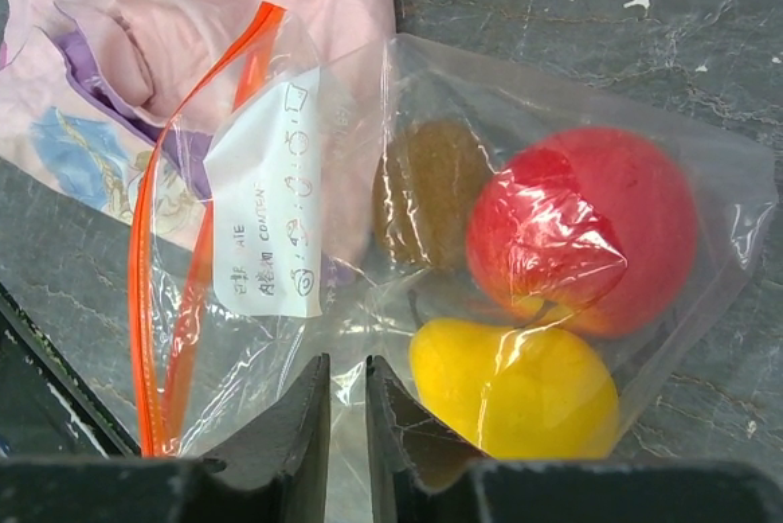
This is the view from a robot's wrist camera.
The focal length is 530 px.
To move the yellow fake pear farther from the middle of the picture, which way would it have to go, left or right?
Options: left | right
right
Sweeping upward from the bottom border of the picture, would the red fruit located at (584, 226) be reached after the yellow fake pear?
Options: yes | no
yes
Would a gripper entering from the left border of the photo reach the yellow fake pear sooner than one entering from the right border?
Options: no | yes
no
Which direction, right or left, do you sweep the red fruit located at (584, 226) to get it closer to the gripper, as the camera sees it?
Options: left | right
left
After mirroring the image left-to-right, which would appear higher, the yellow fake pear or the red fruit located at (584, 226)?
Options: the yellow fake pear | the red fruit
the red fruit
